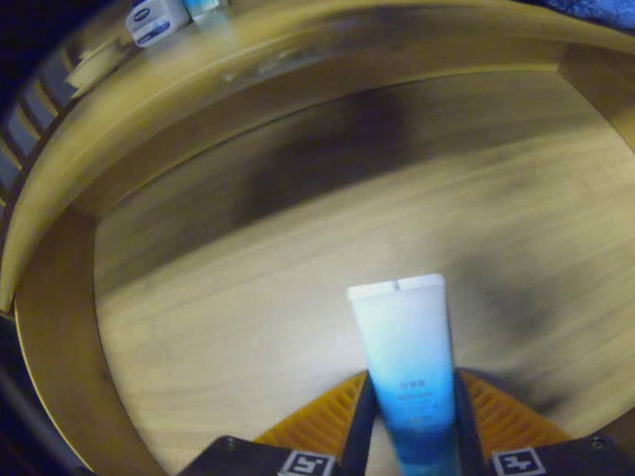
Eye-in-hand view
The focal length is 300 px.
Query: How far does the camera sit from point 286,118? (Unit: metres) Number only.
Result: 0.227
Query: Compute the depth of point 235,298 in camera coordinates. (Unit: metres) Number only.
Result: 0.182
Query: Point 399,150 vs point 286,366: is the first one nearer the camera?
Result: no
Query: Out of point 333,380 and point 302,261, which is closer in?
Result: point 333,380
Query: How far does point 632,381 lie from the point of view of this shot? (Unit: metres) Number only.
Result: 0.078
